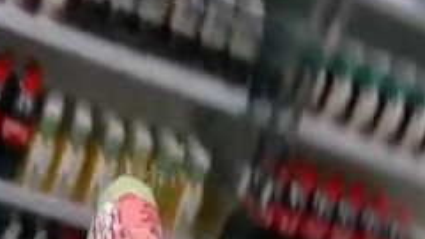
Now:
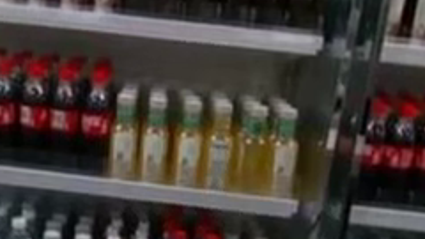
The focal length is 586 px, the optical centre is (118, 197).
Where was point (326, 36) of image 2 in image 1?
[251, 95]
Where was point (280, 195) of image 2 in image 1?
[179, 234]
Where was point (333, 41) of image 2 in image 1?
[257, 102]
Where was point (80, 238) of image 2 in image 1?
out of view
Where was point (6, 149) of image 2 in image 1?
out of view
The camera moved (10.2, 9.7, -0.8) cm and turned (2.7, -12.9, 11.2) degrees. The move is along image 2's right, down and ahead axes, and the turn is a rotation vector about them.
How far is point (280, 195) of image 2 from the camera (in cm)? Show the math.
In image 1: (179, 234)
Lens distortion: small
With the camera's turn undone = (179, 234) rotated by (-2.7, 12.9, -11.2) degrees = (327, 238)
Shift in x = 327 − 280 = 47 px
Pixels from centre = 327 − 118 = 209 px
Depth = (focal length × move right − pixels from centre × move ahead) / shift = (586 × 10.2 − 209 × (-0.8)) / 47 = (5977.2 − (-167.2)) / 47 = 6144.4 / 47 = 130.7 cm
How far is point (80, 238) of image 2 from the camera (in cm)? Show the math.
In image 1: out of view, so can't triangulate
Estimated depth ≈ 138.1 cm
